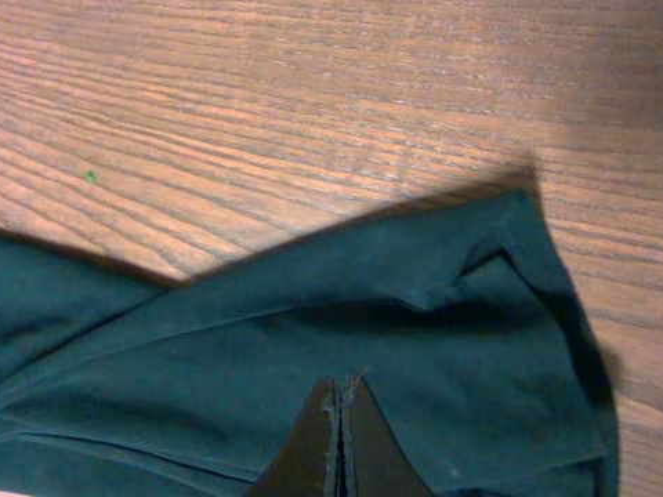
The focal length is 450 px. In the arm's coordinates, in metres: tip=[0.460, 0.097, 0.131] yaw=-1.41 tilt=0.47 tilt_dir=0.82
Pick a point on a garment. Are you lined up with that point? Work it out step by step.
Garment: at (101, 384)
Where the gripper would land: (423, 300)
Offset right in the picture ≈ -0.202 m
Offset up in the picture ≈ -0.065 m
Picture right, in the arm's axes = (cos(yaw), sin(yaw)) = (cos(-1.41), sin(-1.41)) = (0.160, -0.987)
Picture up, in the arm's axes = (-sin(yaw), cos(yaw)) = (0.987, 0.160)
Move = offset right * picture right + offset up * picture up = -0.202 * (0.160, -0.987) + (-0.065) * (0.987, 0.160) = (-0.096, 0.189) m
Target = tip + move = (0.460, 0.097) + (-0.096, 0.189) = (0.364, 0.286) m
Length of the move = sqrt((-0.096)^2 + 0.189^2) = 0.212 m
Lined up (within 0.02 m)? 0.212 >= 0.02, so no
